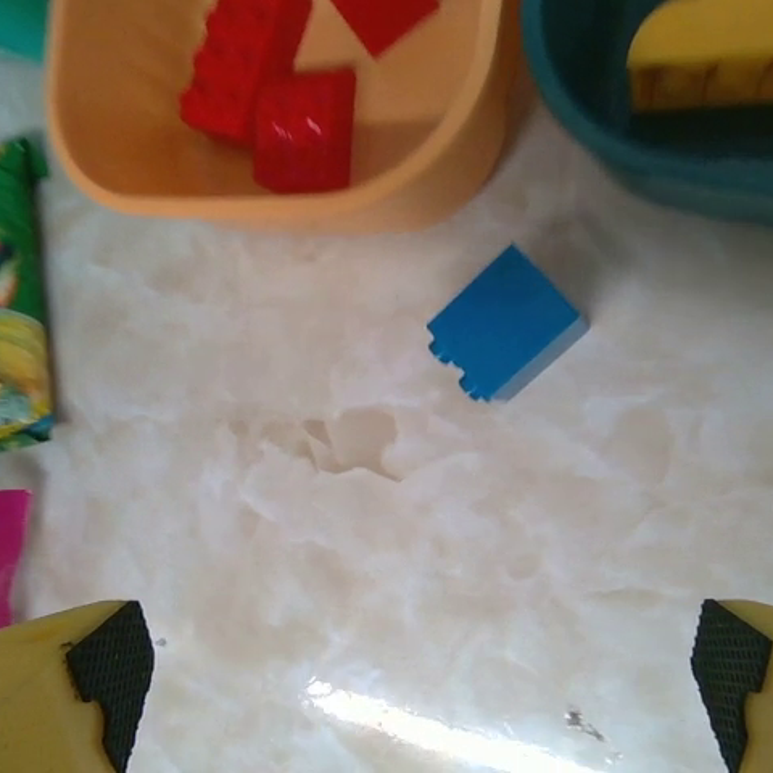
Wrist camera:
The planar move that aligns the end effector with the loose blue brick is 2.6 cm right and 0.6 cm up.
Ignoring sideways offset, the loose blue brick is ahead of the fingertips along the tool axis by 11.8 cm.
